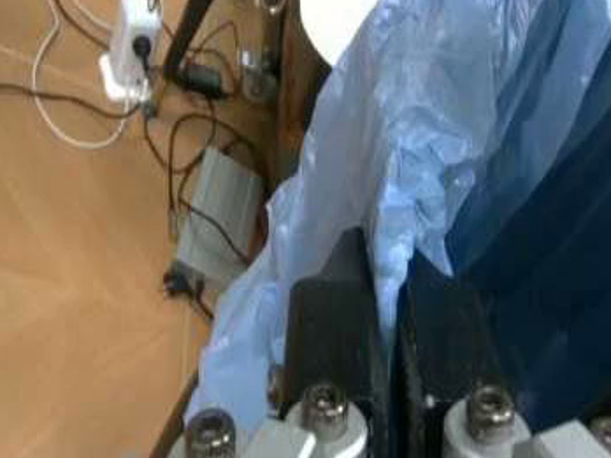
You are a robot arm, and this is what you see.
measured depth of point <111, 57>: 1216 mm
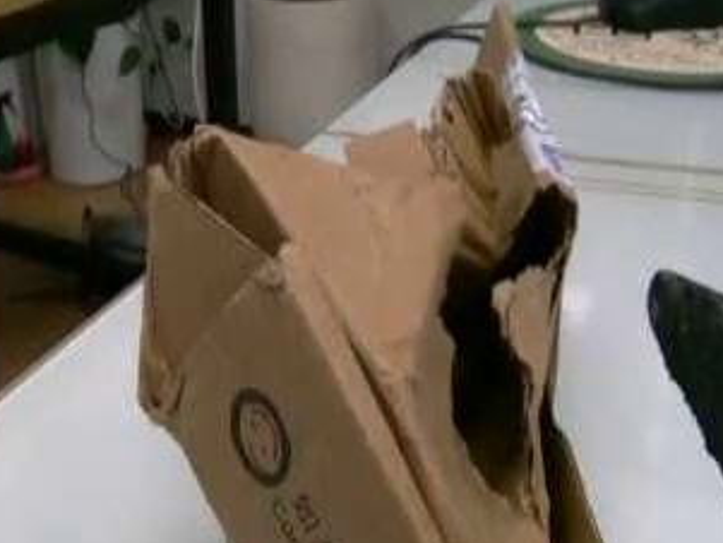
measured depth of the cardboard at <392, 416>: 110 mm
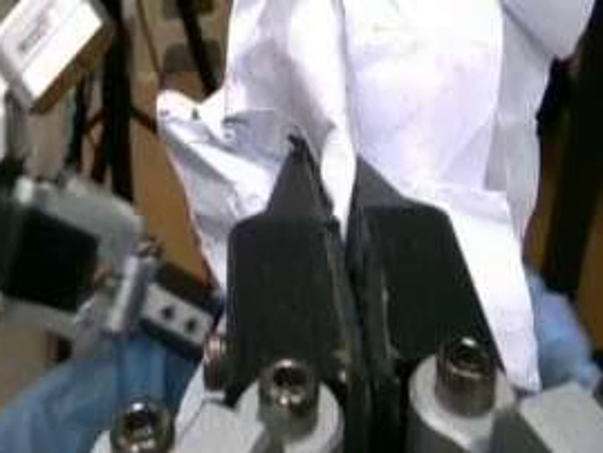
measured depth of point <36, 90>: 258 mm
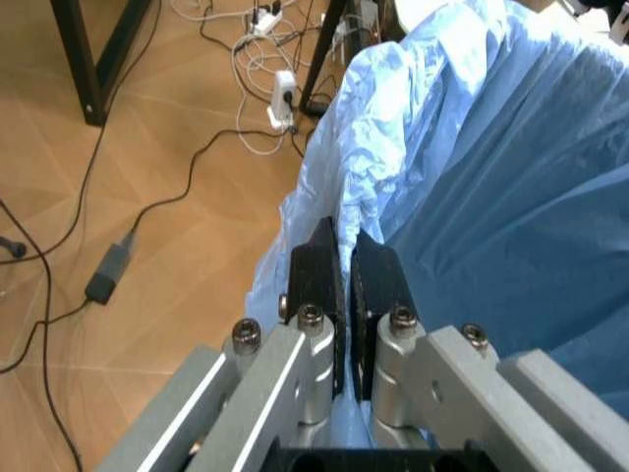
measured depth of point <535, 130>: 165 mm
